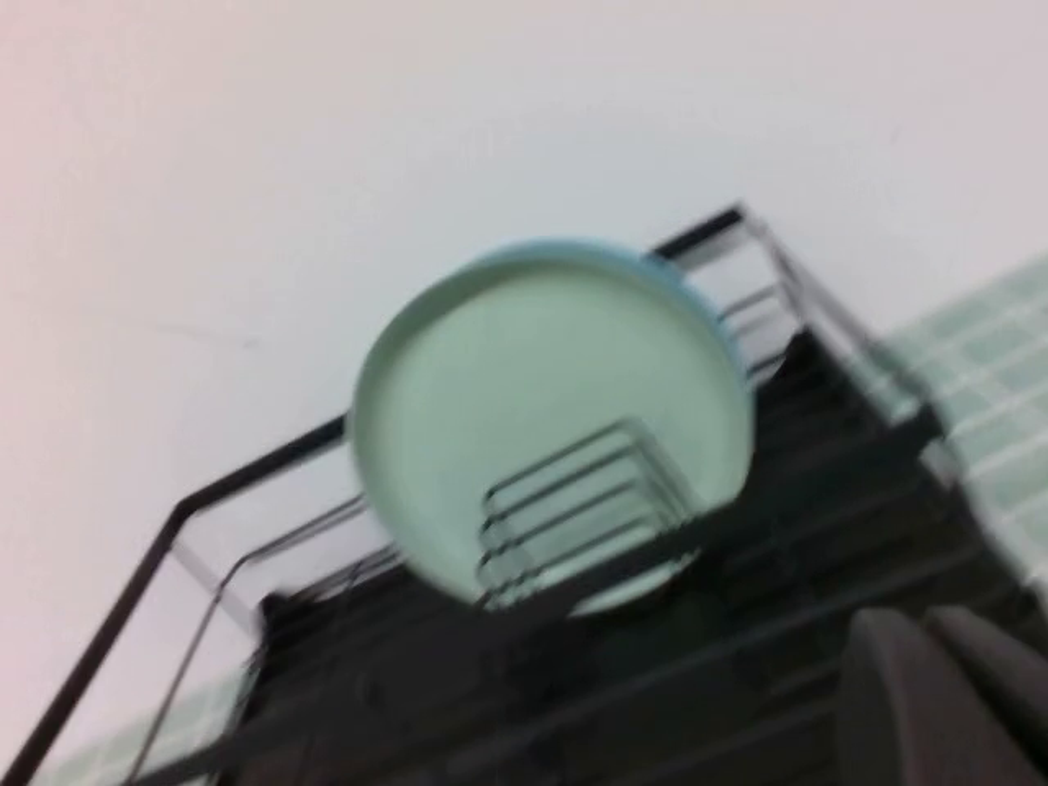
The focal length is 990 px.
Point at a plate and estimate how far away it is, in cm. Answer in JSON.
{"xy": [541, 395], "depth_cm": 48.8}
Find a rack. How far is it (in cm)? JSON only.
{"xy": [493, 690], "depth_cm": 47.6}
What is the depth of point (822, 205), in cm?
54.0
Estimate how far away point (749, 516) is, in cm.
30.9
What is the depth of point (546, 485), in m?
0.494
